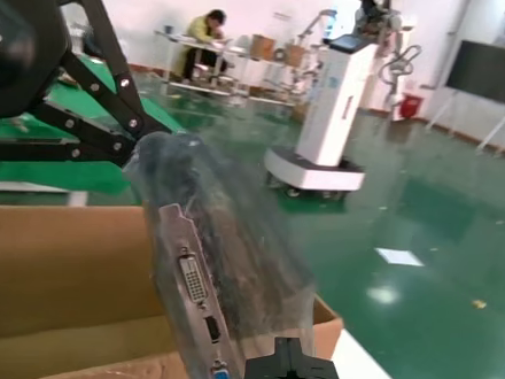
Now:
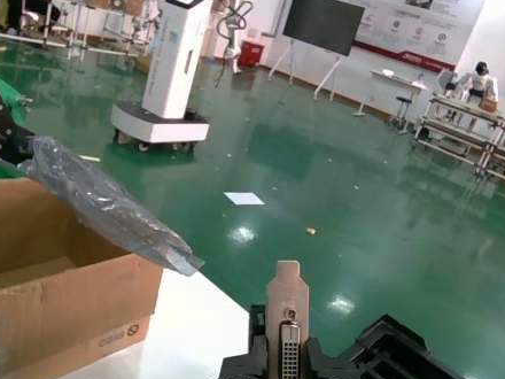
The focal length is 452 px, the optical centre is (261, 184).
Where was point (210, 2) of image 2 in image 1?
[374, 48]
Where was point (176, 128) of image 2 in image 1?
[328, 175]
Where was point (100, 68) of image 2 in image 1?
[259, 116]
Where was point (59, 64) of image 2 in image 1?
[222, 112]
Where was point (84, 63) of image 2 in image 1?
[245, 111]
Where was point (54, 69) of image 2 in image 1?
[217, 116]
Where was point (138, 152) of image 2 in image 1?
[288, 197]
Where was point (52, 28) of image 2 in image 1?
[219, 78]
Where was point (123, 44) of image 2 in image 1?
[282, 94]
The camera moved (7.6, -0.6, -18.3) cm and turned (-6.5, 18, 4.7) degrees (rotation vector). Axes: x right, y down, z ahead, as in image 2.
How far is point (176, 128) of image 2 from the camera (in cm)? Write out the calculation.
Match in image 1: (328, 175)
Lens distortion: small
Without the rotation = (328, 175) rotated by (6.5, -18, -4.7) degrees = (182, 123)
Parallax in x = 182 - 176 = 6 px, too small to triangulate
Estimated depth ~ 337.7 cm
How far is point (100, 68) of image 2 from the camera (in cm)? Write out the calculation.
Match in image 1: (259, 116)
Lens distortion: small
Without the rotation = (259, 116) rotated by (6.5, -18, -4.7) degrees = (102, 63)
Parallax in y = 63 - 68 = -5 px, too small to triangulate
Estimated depth ~ 535.0 cm
